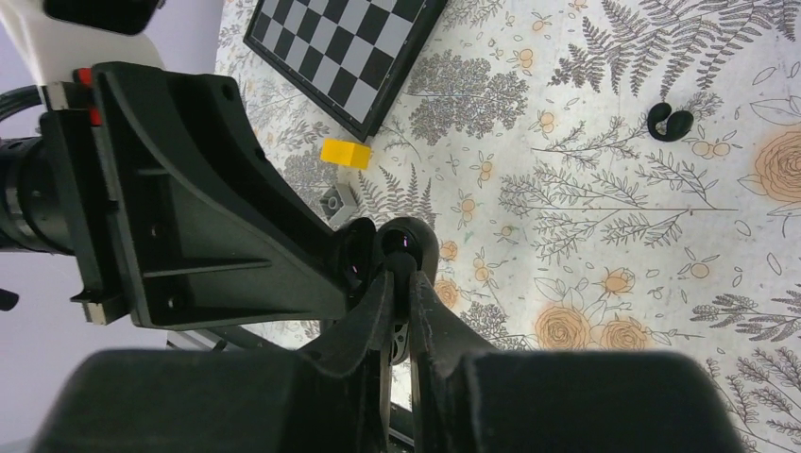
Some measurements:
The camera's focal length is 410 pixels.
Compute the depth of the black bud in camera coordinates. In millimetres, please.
260
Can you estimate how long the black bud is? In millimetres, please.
26
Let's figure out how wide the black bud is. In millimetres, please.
18
